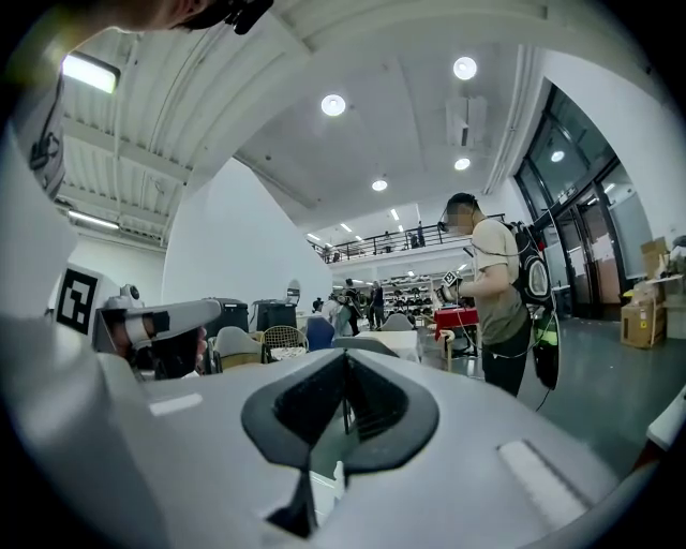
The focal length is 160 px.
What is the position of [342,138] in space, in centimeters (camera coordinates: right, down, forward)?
(-16.6, -415.2, 432.6)

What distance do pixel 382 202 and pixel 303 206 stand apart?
150.59 inches

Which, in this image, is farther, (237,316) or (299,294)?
(299,294)

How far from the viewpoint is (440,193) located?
5.626 meters

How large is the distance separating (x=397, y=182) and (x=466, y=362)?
21.174 ft

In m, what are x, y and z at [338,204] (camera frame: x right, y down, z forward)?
(-0.448, -3.072, 7.321)

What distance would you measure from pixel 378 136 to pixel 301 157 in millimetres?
2728

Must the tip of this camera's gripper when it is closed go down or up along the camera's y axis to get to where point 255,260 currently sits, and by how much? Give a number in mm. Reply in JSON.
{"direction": "up", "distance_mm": 216}

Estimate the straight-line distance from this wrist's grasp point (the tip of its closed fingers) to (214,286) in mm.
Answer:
2572

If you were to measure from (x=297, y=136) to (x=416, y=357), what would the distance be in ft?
20.135

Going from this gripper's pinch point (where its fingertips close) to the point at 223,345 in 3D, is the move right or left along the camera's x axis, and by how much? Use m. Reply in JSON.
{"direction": "left", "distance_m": 1.118}

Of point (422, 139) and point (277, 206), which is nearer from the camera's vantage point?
point (277, 206)

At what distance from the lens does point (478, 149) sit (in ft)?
12.291

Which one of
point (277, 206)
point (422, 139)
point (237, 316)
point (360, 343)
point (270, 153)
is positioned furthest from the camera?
point (270, 153)

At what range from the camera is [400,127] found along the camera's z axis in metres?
3.816

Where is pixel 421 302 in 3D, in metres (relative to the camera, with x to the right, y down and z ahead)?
(2.644, 1.207, 5.401)

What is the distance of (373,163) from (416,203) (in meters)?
2.583

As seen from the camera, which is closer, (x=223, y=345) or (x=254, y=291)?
(x=223, y=345)

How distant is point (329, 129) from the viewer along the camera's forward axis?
3.988 metres

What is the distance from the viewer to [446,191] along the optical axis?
18.091ft

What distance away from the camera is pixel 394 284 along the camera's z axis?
5.935 m

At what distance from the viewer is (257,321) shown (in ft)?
7.134

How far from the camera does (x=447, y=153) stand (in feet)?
14.444

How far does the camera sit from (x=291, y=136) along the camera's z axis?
4134 mm

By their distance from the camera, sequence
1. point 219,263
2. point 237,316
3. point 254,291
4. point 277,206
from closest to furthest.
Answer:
point 237,316
point 219,263
point 254,291
point 277,206

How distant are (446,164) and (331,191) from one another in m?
4.764

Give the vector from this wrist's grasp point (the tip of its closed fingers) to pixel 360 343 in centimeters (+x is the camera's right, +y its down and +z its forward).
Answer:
(8.0, 36.7, 75.2)
